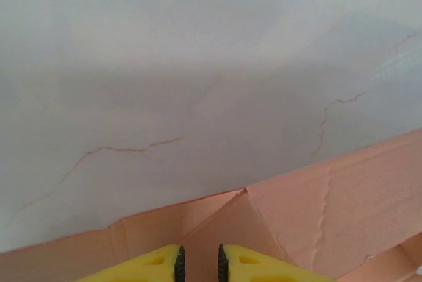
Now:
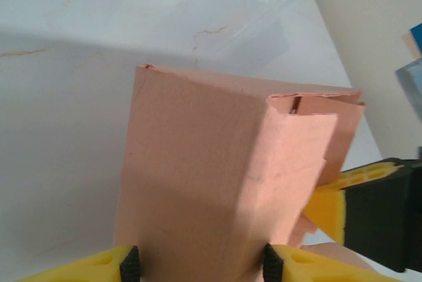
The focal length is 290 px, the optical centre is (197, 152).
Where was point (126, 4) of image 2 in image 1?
[259, 82]
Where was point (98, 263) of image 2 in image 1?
on the gripper
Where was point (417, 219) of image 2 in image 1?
out of view
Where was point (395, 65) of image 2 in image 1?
out of view
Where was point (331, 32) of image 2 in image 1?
out of view
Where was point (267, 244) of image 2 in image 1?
on the gripper
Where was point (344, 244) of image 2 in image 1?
out of view
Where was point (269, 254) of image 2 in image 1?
on the gripper
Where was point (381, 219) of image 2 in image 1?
out of view
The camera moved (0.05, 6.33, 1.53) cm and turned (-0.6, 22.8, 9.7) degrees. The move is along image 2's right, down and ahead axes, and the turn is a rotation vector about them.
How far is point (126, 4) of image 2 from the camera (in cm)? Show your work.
In image 1: (259, 82)
Lens distortion: small
With the camera's turn undone = (259, 82) rotated by (0.6, -22.8, -9.7) degrees = (129, 79)
Disparity in y = 79 - 4 = 75 px
Pixels from centre = 79 - 152 = -73 px
Depth = (focal length * move down - pixels from centre * move ahead) / disparity = (290 * 6.33 - (-73) * 1.53) / 75 = (1835.7 - (-111.69)) / 75 = 1947.39 / 75 = 26.0 cm
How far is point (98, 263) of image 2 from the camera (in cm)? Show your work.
In image 1: it moves with the camera, so can't triangulate
Depth ≈ 7.8 cm
